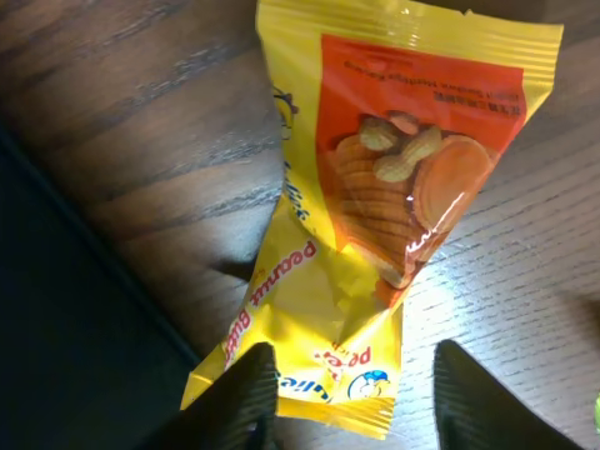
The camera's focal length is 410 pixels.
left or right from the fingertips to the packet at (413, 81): Right.
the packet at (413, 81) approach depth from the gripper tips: 0.01 m.
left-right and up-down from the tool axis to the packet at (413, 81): 0.01 m right, 0.06 m up.
